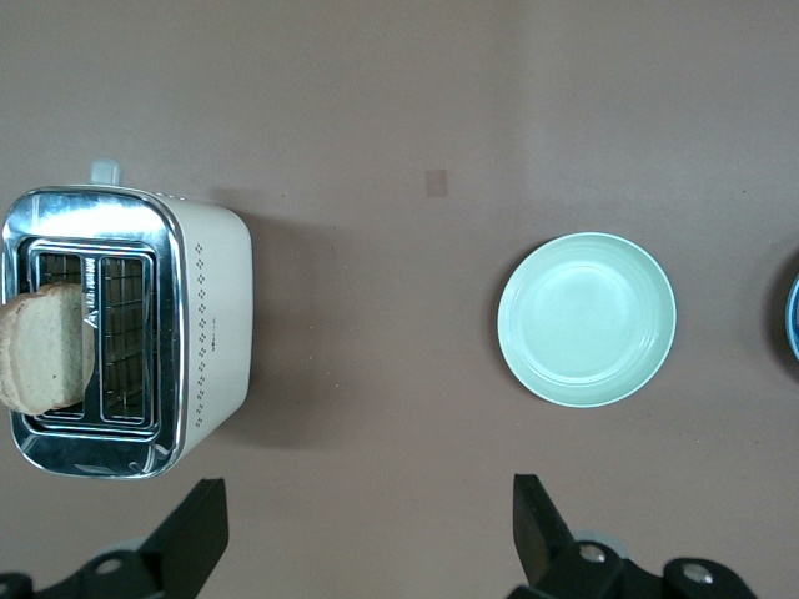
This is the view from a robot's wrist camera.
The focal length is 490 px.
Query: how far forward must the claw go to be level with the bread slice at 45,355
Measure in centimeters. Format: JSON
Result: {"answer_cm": 22.1}
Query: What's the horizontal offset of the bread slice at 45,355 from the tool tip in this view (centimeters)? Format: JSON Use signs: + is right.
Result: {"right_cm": -27.7}
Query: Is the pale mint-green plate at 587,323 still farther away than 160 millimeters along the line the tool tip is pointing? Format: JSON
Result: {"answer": true}
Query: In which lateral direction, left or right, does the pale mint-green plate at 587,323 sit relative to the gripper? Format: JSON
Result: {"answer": "right"}
